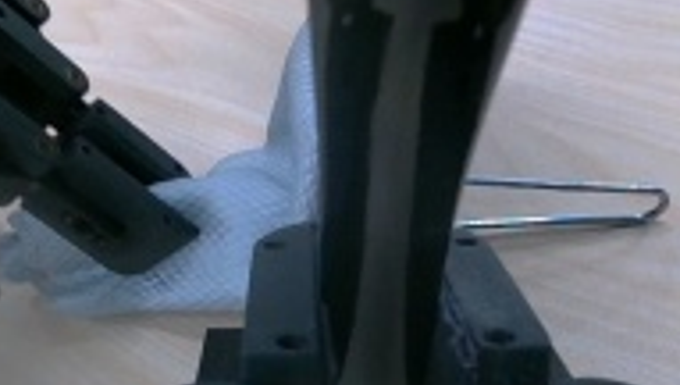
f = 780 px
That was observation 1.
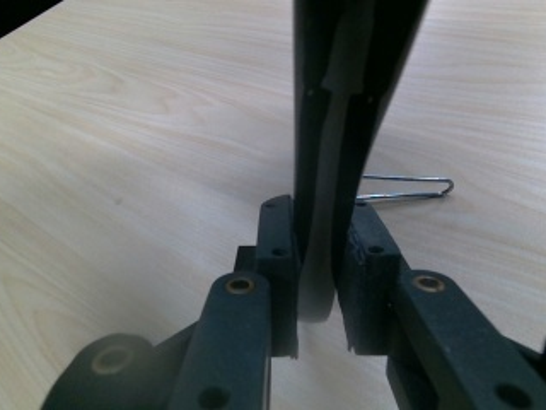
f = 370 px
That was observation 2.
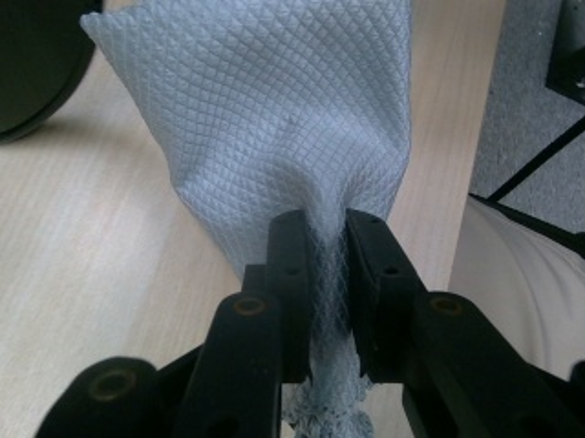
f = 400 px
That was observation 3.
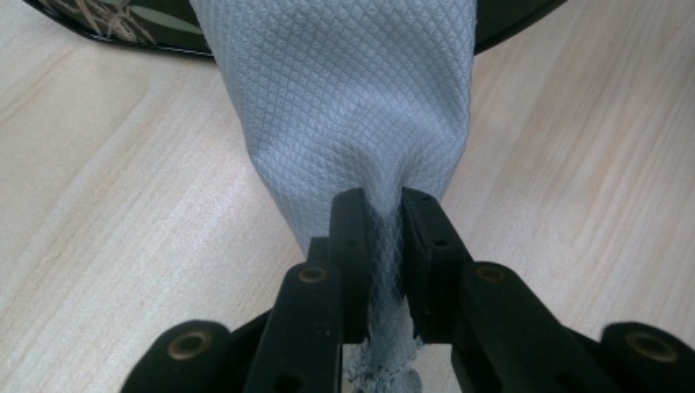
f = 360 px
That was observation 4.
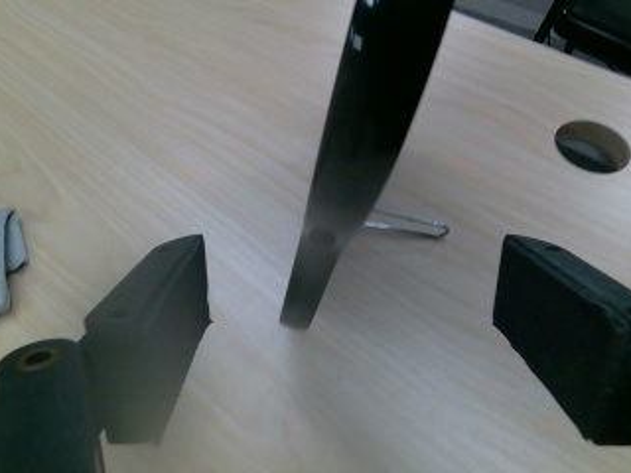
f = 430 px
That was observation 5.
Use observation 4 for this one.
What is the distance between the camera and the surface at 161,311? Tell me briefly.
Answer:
About 11 cm.
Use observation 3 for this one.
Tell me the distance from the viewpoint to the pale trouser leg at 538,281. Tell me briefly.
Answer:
Maybe 23 cm.
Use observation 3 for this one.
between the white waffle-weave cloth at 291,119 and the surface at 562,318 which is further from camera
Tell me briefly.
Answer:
I'd go with the surface at 562,318.
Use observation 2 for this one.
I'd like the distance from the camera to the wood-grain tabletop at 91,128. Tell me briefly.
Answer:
32 cm from the camera.
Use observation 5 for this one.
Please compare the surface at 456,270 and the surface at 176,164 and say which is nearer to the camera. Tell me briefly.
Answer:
It's the surface at 456,270.
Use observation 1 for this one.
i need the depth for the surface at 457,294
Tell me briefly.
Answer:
The surface at 457,294 sits about 9 cm away.
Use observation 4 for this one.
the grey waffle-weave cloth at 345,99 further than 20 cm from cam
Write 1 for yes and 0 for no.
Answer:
0
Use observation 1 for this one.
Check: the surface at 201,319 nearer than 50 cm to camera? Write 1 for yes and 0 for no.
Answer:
1
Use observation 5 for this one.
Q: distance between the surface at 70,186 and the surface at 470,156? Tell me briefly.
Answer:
Somewhere around 28 cm.
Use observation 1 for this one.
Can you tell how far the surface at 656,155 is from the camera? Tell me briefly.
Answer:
22 cm.
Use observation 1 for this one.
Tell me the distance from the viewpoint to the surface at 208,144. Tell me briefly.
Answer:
Maybe 26 cm.
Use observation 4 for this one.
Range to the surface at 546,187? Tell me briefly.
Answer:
The camera is 14 cm from the surface at 546,187.
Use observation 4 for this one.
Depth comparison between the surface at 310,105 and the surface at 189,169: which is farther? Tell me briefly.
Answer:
It would be the surface at 189,169.
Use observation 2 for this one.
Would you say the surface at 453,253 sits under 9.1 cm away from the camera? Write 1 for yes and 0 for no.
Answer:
0
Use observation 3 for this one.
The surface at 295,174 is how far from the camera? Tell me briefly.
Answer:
I'd estimate 9 cm.
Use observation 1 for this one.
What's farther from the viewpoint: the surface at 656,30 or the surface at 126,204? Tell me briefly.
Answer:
Probably the surface at 656,30.
